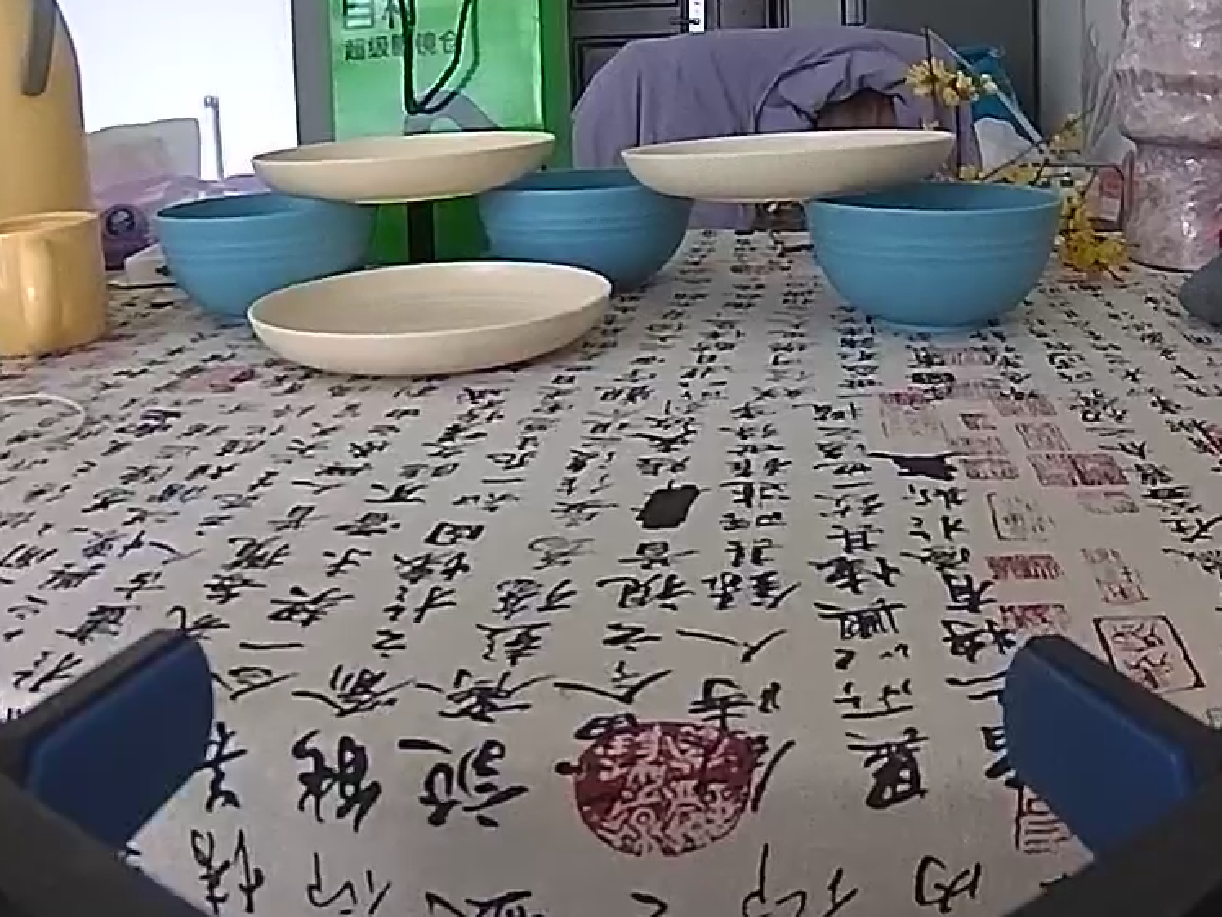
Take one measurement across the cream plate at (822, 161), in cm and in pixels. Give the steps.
Actual span ≈ 17.2 cm
Edges: (635, 176), (948, 157)
Span in pixels = √((948 − 635)² + (176 − 157)²) = 314 px
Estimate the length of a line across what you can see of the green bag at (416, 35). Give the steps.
Actual span ≈ 18.2 cm
Edges: (330, 35), (567, 35)
Span in pixels = 567 − 330 = 237 px
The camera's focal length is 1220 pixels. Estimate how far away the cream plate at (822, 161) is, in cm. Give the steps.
Depth = focal length × actual span / span in pixels = 1220 × 17.2 / 314 = 66.8 cm
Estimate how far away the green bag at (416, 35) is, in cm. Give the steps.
Depth = focal length × actual span / span in pixels = 1220 × 18.2 / 237 = 93.7 cm
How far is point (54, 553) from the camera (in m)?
0.378
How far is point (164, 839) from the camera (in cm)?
27.7
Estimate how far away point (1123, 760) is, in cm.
9.8
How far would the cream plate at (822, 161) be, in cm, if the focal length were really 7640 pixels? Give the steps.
Depth = focal length × actual span / span in pixels = 7640 × 17.2 / 314 = 418.5 cm
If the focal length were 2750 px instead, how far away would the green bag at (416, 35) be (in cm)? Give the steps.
Depth = focal length × actual span / span in pixels = 2750 × 18.2 / 237 = 211.2 cm
